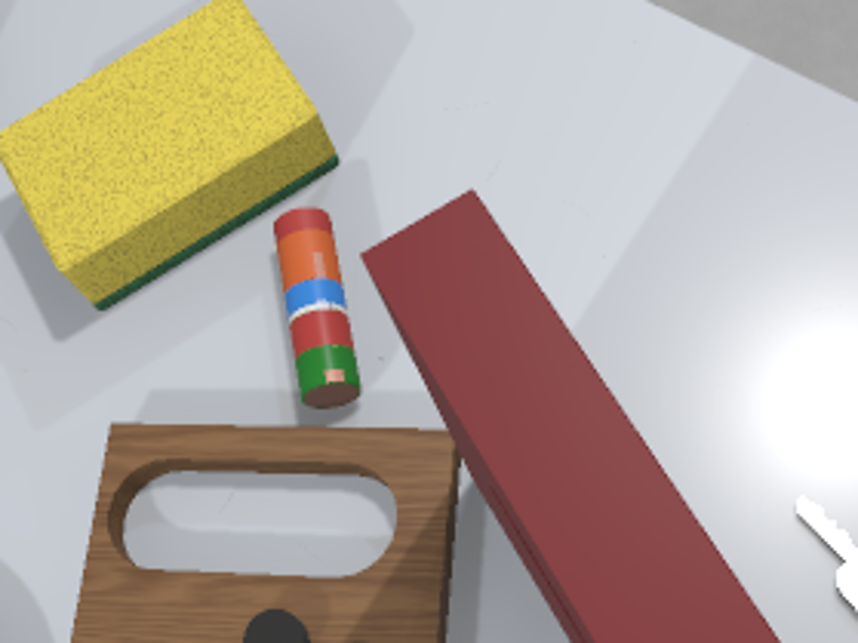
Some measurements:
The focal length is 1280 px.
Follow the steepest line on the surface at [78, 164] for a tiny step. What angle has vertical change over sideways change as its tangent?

0 degrees

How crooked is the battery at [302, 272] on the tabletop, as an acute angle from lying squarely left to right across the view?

79 degrees

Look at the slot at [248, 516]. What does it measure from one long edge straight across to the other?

3.9 centimetres

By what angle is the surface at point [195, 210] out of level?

89 degrees

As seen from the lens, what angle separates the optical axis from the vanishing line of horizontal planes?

62 degrees

